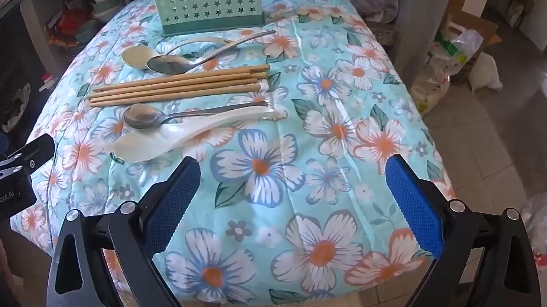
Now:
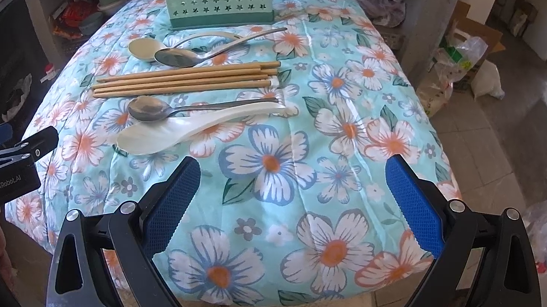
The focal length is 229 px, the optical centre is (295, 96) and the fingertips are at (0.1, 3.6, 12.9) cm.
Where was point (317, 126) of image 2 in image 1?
[306, 129]
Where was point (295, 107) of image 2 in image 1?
[284, 110]
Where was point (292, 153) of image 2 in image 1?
[281, 156]
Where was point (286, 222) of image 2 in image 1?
[275, 223]
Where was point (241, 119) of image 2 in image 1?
[232, 124]
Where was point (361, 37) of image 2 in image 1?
[351, 36]
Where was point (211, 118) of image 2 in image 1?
[202, 124]
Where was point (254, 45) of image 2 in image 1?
[244, 49]
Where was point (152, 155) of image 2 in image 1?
[147, 162]
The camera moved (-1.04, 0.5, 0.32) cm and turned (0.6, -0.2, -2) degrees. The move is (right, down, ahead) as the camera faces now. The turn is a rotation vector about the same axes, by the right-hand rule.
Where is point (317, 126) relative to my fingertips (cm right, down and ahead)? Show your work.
Match in image 1: (306, 129)
Lens distortion: small
Corrected for the turn = (306, 129) rotated by (-0.6, 0.2, 2) degrees = (306, 132)
Disparity in x = 306 − 317 = -11 px
Pixels from centre = 306 − 295 = 11 px
Depth = (focal length × move right − pixels from centre × move ahead) / disparity = (229 × (-1.04) − 11 × 0.32) / (-11) = (-238.16 − 3.52) / (-11) = -241.68 / (-11) = 22.0 cm
Right of the camera = (x − centre x) × depth / focal length = (317 − 295) × 22.0 / 229 = 2.1 cm
Down from the camera = (y − centre y) × depth / focal length = (126 − 96) × 22.0 / 229 = 2.9 cm
Offset = (right, down, depth) − fingertips = (2.1, 2.9, 22.0) − (0.1, 3.6, 12.9) = (2.0, -0.7, 9.1) cm
If I closed now, would that point be between the fingertips? no
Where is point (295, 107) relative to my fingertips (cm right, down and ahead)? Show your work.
Match in image 1: (284, 110)
Lens distortion: small
Corrected for the turn = (284, 110) rotated by (-0.6, 0.2, 2) degrees = (284, 112)
Disparity in x = 284 − 295 = -11 px
Pixels from centre = 284 − 295 = -11 px
Depth = (focal length × move right − pixels from centre × move ahead) / disparity = (229 × (-1.04) − (-11) × 0.32) / (-11) = (-238.16 − (-3.52)) / (-11) = -234.64 / (-11) = 21.3 cm
Right of the camera = (x − centre x) × depth / focal length = (295 − 295) × 21.3 / 229 = 0.0 cm
Down from the camera = (y − centre y) × depth / focal length = (107 − 96) × 21.3 / 229 = 1.0 cm
Offset = (right, down, depth) − fingertips = (0.0, 1.0, 21.3) − (0.1, 3.6, 12.9) = (-0.1, -2.6, 8.4) cm
If I closed now, would that point be between the fingertips? no
